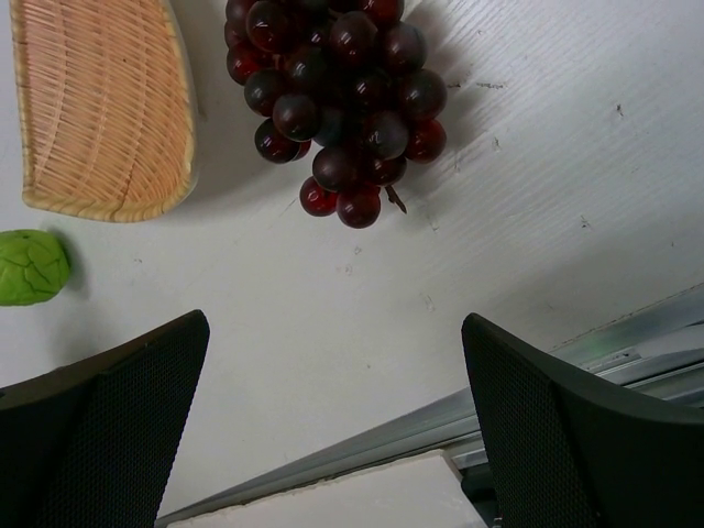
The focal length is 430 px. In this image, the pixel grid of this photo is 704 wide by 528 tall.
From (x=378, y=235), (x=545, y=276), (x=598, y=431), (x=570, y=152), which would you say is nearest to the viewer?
(x=598, y=431)

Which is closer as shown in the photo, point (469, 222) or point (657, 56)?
point (657, 56)

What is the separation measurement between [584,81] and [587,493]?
171 millimetres

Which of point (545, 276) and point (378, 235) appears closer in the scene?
point (545, 276)

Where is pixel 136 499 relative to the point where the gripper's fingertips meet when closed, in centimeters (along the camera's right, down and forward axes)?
(-4.5, 3.8, -4.9)

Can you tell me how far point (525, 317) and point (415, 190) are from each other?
0.09 meters

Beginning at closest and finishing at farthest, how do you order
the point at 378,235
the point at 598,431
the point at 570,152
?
the point at 598,431
the point at 570,152
the point at 378,235

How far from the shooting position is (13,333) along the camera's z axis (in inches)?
21.34

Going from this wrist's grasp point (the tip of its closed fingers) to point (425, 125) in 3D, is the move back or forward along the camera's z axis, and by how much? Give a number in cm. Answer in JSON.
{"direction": "forward", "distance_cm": 3.2}

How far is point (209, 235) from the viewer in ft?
1.04

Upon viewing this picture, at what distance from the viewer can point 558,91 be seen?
186 mm

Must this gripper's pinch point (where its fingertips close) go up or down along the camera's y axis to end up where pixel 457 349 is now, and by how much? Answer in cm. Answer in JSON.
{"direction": "down", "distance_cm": 3.0}

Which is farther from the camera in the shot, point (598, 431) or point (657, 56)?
point (657, 56)

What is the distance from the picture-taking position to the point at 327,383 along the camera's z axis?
31.4 centimetres

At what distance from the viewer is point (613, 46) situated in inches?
6.77

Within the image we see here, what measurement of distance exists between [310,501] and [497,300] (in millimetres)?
250

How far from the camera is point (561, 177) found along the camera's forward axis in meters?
0.20

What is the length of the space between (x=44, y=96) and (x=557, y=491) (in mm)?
403

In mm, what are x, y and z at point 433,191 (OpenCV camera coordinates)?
(43, -42, 227)

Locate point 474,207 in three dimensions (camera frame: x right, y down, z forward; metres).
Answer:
(0.063, -0.032, 0.221)

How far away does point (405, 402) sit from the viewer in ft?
0.94

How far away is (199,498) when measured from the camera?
469 millimetres

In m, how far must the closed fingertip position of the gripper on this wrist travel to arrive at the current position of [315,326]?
0.15

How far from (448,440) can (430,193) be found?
0.17 metres

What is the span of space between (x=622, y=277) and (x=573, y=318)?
0.03 meters

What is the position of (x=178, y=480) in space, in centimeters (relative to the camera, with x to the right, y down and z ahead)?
(-19.3, 23.3, 47.4)

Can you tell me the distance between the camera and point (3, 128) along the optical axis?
39.3 cm
